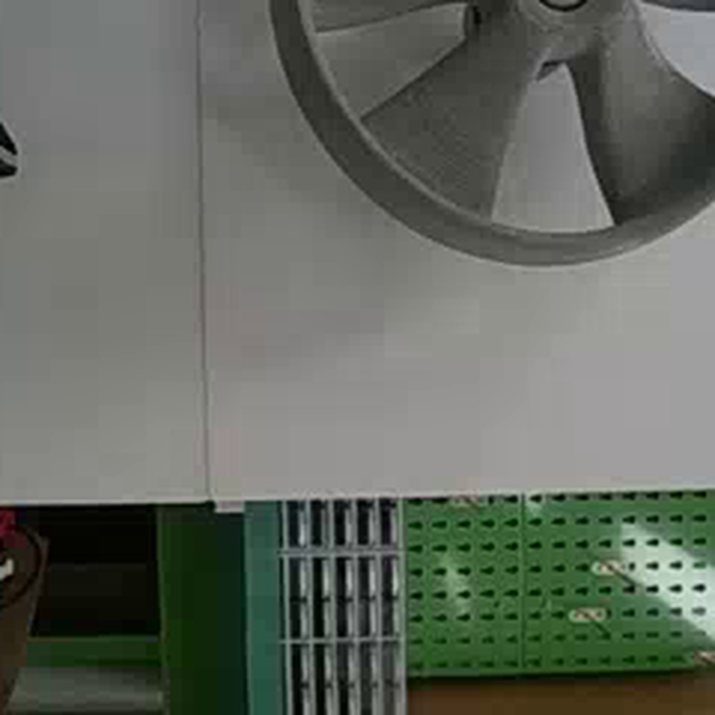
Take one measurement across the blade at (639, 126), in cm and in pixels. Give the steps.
Actual size ≈ 8.9 cm
Endpoints: (582, 58), (684, 179)
Size in pixels = √((684 − 582)² + (179 − 58)²) = 158 px
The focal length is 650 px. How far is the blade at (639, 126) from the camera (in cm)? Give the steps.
Distance from the camera = focal length × actual size / size in pixels = 650 × 8.9 / 158 = 36.6 cm
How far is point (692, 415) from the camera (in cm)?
44.1
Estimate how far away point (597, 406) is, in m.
0.440
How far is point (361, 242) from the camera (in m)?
0.433
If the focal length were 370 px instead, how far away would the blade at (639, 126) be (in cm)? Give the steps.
Distance from the camera = focal length × actual size / size in pixels = 370 × 8.9 / 158 = 20.8 cm
